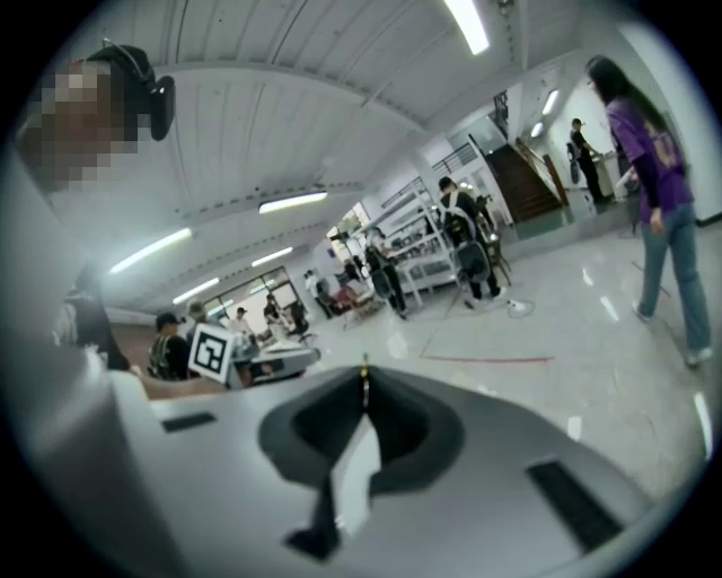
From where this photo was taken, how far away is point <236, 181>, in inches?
about 67.3 in
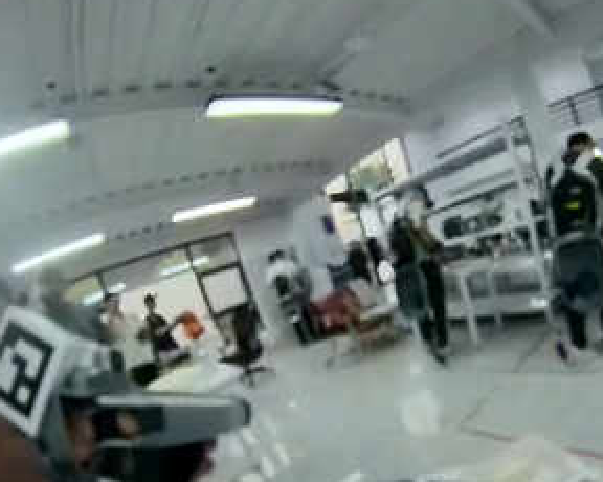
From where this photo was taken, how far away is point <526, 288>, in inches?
about 119.0 in
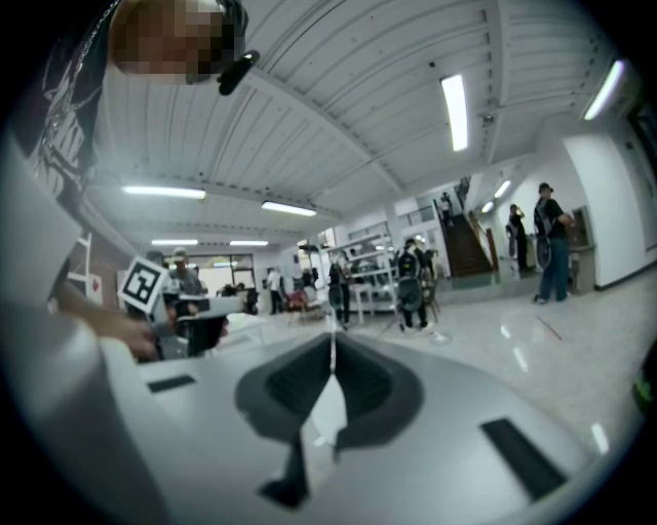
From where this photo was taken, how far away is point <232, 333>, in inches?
about 46.0 in
